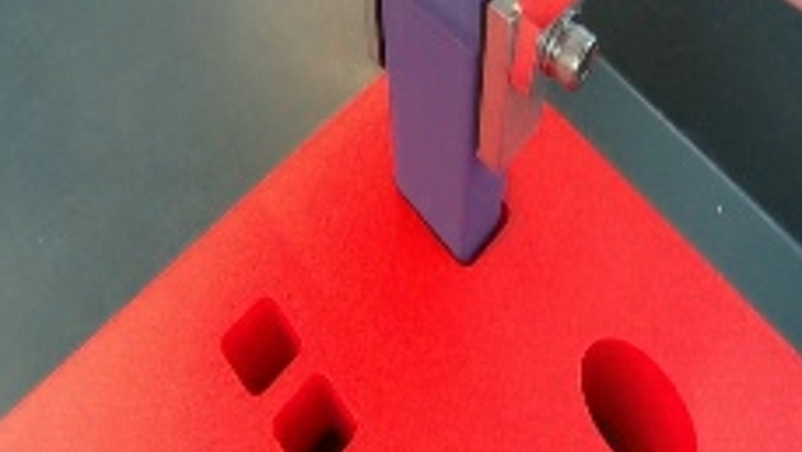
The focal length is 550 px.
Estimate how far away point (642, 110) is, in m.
0.269
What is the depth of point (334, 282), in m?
0.168
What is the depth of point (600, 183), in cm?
19.0
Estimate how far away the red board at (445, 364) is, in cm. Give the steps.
Physical span ~ 21.8 cm
Edges: (68, 364), (800, 364)
Span in the image = 800 - 68 = 732 px
Distance = focal length * physical span / span in the image = 550 * 21.8 / 732 = 16.4 cm
